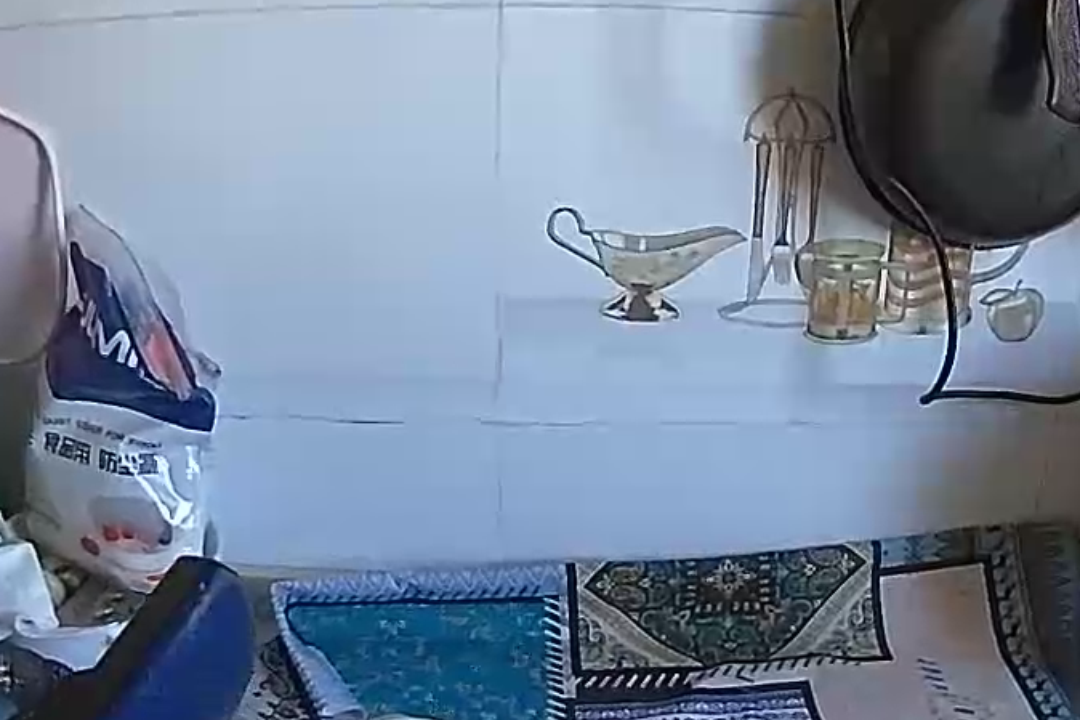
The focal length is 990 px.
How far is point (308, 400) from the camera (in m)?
0.689
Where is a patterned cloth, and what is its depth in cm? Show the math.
Location: (664, 618)
Edges: (577, 626), (881, 602)
Size in the image = √((881 − 577)² + (626 − 602)²) = 305 px
Actual size ≈ 24.4 cm
Distance from the camera = focal length × actual size / size in the image = 990 × 24.4 / 305 = 79.2 cm
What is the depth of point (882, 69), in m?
0.602
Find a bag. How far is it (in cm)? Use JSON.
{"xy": [120, 438], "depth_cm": 56.7}
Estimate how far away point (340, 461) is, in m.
0.705
